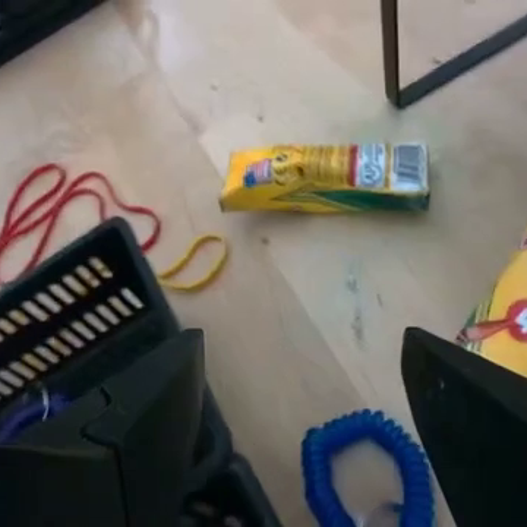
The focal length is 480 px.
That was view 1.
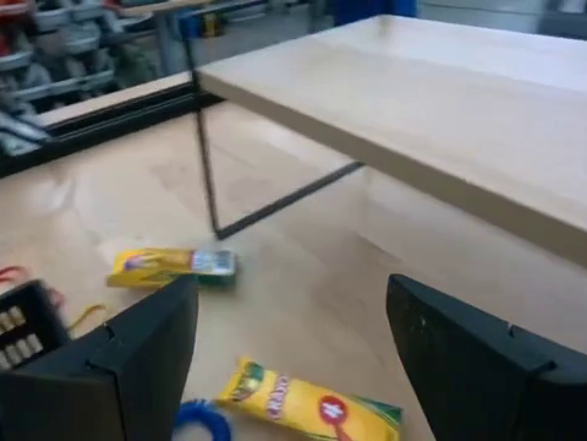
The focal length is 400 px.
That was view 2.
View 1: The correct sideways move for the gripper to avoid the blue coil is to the left.
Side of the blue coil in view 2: left.
